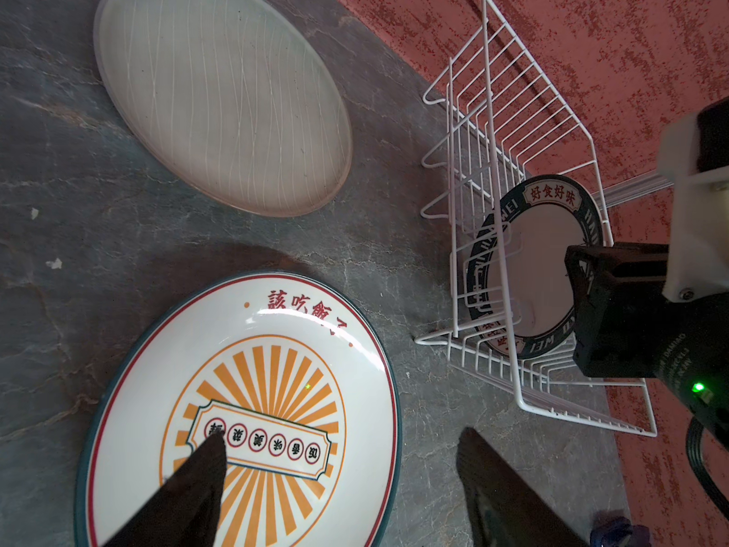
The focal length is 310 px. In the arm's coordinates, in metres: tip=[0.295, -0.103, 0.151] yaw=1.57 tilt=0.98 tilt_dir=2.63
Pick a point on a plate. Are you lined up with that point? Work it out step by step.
Plate: at (262, 361)
Spot straight below the gripper: (223, 417)
Gap right in the picture: about 0.022 m
Gap up in the picture: about 0.032 m
Picture right, in the arm's axes = (cos(yaw), sin(yaw)) = (cos(1.57), sin(1.57)) = (0.001, 1.000)
Picture up, in the arm's axes = (-sin(yaw), cos(yaw)) = (-1.000, 0.001)
Move = gap right * picture right + gap up * picture up = 0.022 * (0.001, 1.000) + 0.032 * (-1.000, 0.001) = (-0.032, 0.022) m
Goal = tip + move = (0.295, -0.103) + (-0.032, 0.022) = (0.263, -0.081) m
Distance to move = sqrt((-0.032)^2 + 0.022^2) = 0.039 m
Lined up (within 0.02 m)? 0.039 >= 0.02, so no
